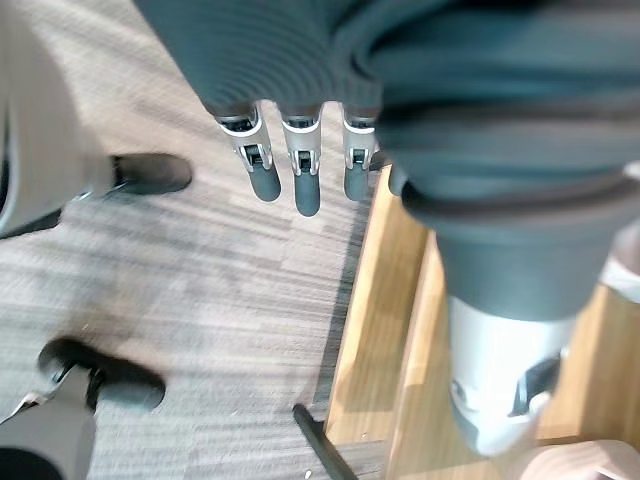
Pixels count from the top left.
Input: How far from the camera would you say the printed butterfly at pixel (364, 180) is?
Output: There isn't a printed butterfly in this view.
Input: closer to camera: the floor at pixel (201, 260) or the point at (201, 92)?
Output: The point at (201, 92)
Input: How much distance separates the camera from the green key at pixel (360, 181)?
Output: I don't see a green key.
